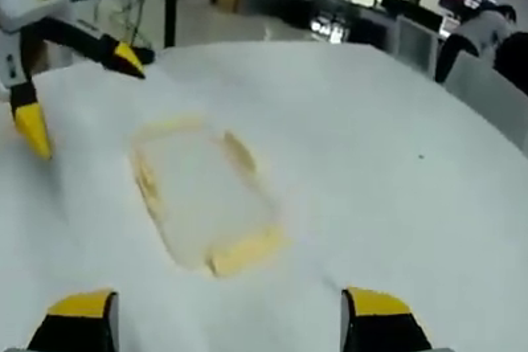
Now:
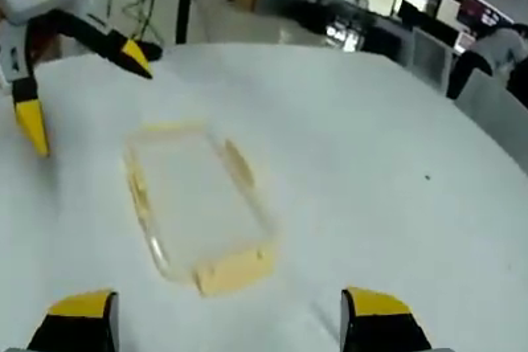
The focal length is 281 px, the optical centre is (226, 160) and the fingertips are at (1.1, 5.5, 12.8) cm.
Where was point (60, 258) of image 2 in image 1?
[70, 255]
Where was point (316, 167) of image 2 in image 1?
[314, 152]
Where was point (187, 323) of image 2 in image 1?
[201, 303]
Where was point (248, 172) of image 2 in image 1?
[249, 159]
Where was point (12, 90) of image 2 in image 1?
[10, 96]
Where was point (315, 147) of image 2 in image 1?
[311, 134]
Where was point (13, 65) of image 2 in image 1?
[10, 72]
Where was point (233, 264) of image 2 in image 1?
[243, 245]
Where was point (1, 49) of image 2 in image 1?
out of view
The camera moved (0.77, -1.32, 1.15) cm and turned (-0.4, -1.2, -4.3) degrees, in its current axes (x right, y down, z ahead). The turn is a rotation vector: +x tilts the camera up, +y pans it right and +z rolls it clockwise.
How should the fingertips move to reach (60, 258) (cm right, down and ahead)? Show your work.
In image 1: (70, 255)
Lens distortion: too large to triangulate
Estimated depth ≈ 18.9 cm
Right of the camera ≈ -13.5 cm
Down from the camera ≈ 8.0 cm
Offset = (right, down, depth) − fingertips = (-13.5, 8.0, 18.9) − (1.1, 5.5, 12.8) = (-14.6, 2.5, 6.1) cm
Between the fingers? no
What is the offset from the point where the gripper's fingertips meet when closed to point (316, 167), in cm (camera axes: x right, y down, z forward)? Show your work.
In image 1: (314, 152)
Lens distortion: too large to triangulate
Estimated depth ≈ 33.0 cm
Right of the camera ≈ 11.0 cm
Down from the camera ≈ 0.9 cm
Offset = (right, down, depth) − fingertips = (11.0, 0.9, 33.0) − (1.1, 5.5, 12.8) = (9.9, -4.6, 20.2) cm
Between the fingers? no
